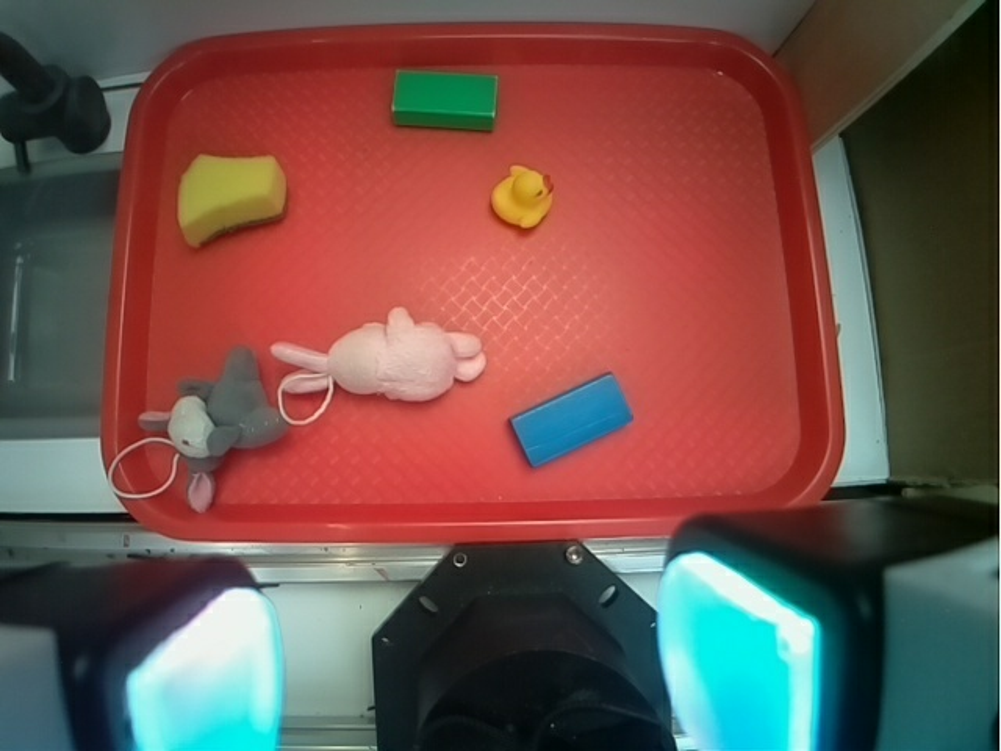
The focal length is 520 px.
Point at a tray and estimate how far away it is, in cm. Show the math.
Position in the image: (798, 235)
Endpoints: (111, 284), (828, 284)
Span in the image = 828 - 111 = 717 px
Actual span ≈ 40.9 cm
Depth = focal length · actual span / span in the image = 520 · 40.9 / 717 = 29.7 cm
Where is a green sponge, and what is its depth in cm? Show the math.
Position in the image: (233, 197)
Endpoints: (177, 201), (287, 201)
Span in the image = 287 - 177 = 110 px
Actual span ≈ 5.9 cm
Depth = focal length · actual span / span in the image = 520 · 5.9 / 110 = 27.9 cm
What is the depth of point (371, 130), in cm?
30.6
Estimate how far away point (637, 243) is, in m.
0.300
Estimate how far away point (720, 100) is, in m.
0.312
